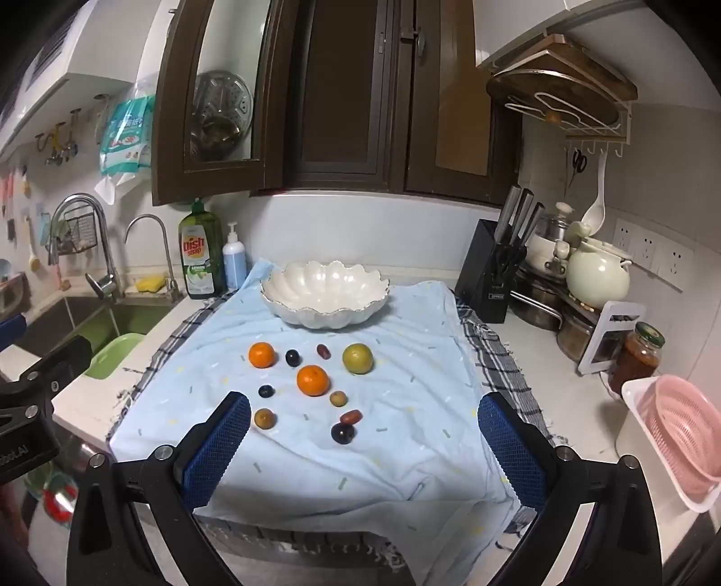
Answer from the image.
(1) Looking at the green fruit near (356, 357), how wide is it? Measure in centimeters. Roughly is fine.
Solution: 5
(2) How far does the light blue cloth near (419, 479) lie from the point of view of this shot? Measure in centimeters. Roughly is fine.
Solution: 26
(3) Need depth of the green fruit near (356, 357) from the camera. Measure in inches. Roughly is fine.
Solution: 17
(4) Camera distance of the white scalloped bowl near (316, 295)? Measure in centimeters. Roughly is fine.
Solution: 68
